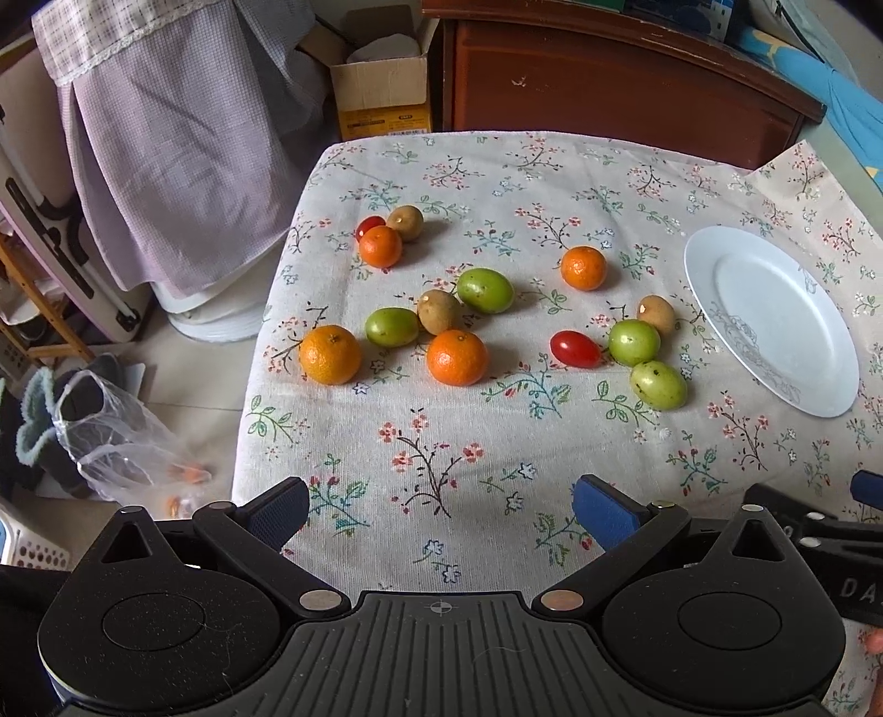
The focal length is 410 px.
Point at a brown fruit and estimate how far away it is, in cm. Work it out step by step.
Location: (436, 307)
Opposite edges: (419, 319), (457, 300)
Span in the image = sqrt((457 - 419)^2 + (319 - 300)^2) = 42 px
Real span: about 2.5 cm
Distance from the camera = focal length * real span / span in the image = 410 * 2.5 / 42 = 24.4 cm
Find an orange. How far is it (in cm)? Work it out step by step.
Location: (458, 357)
Opposite edges: (427, 350), (487, 365)
Span in the image = sqrt((487 - 427)^2 + (365 - 350)^2) = 62 px
Real span: about 3.3 cm
Distance from the camera = focal length * real span / span in the image = 410 * 3.3 / 62 = 21.8 cm
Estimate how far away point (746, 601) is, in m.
0.050
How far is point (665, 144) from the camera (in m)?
0.374
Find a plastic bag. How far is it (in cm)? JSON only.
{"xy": [133, 461], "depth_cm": 37.9}
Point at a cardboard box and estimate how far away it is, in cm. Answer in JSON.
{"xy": [381, 95], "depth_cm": 43.9}
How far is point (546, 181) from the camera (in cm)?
34.0
